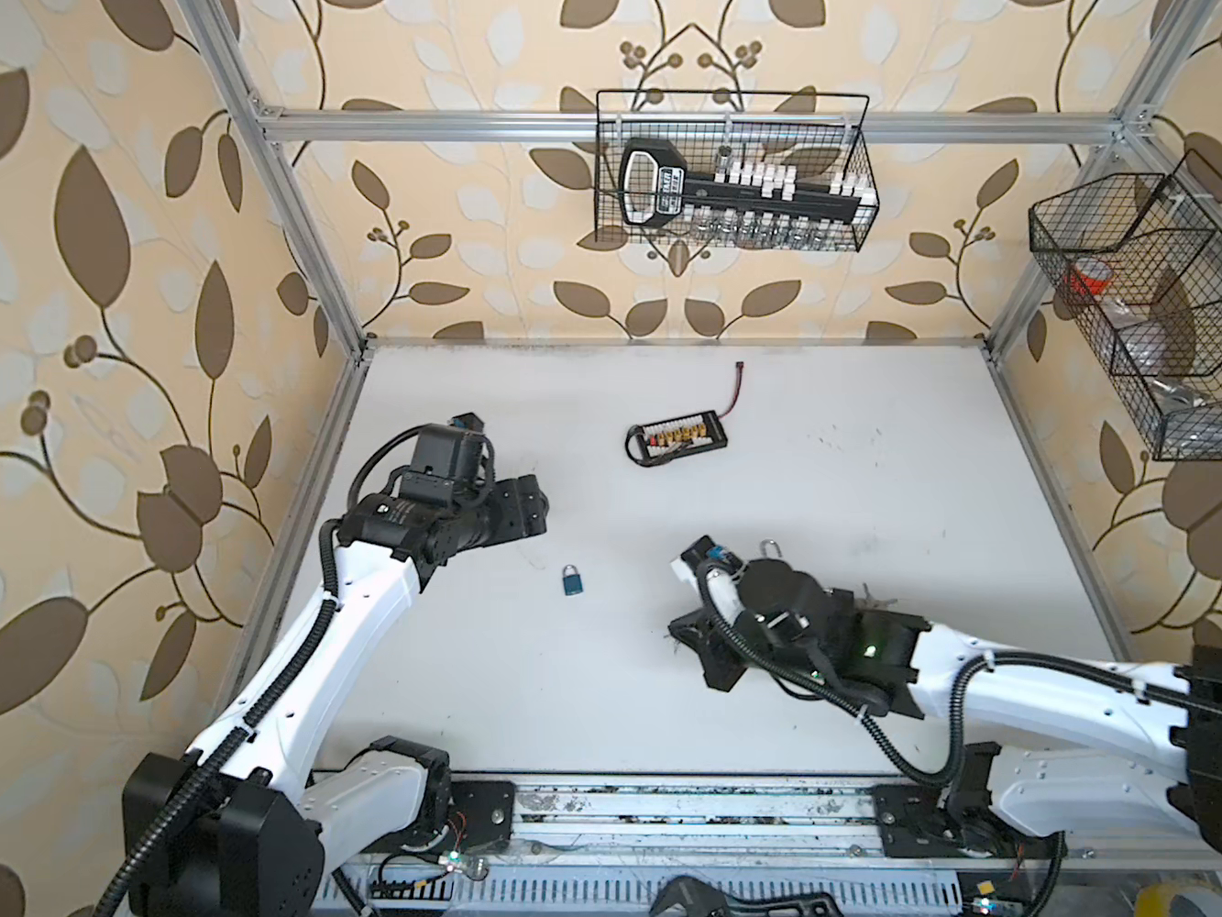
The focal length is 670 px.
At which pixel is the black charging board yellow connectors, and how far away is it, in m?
(655, 443), 1.069 m
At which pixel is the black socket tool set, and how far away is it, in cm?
(733, 204), 88.0 cm
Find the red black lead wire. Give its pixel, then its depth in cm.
(740, 366), 119.0 cm
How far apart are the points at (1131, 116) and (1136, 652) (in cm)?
72.4
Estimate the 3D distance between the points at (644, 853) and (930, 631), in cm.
41.5
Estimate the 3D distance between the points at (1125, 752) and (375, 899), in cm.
73.1
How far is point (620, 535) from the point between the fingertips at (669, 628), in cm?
12.8
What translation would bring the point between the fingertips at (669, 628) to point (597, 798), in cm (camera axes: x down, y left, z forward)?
19.5, 8.3, -0.1
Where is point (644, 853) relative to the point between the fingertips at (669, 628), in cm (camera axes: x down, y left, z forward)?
23.0, 3.0, -4.4
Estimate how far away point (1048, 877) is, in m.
0.709
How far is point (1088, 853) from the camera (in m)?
0.729
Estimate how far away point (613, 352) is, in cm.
122.7
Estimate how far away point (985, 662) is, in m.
0.523
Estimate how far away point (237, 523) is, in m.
0.929
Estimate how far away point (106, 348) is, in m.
0.704
